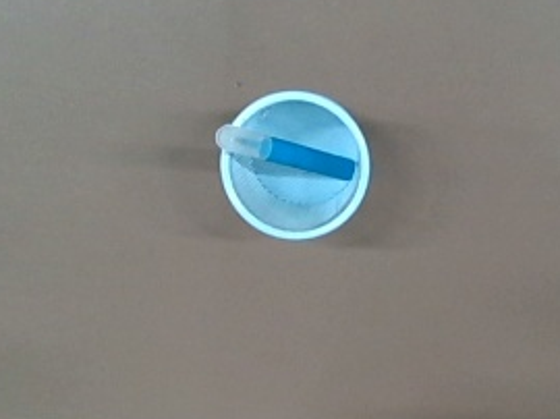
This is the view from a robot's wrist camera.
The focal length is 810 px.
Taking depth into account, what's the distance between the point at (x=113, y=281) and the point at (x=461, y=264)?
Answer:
26.3 cm
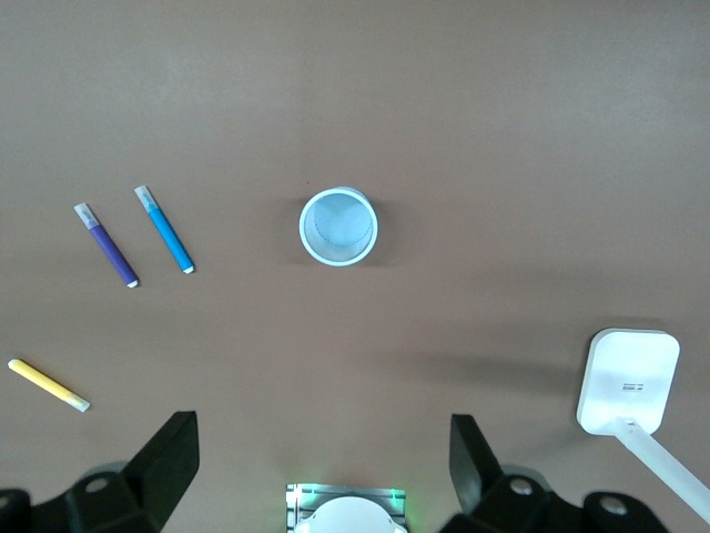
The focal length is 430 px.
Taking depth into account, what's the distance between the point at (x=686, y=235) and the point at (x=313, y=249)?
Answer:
50.7 cm
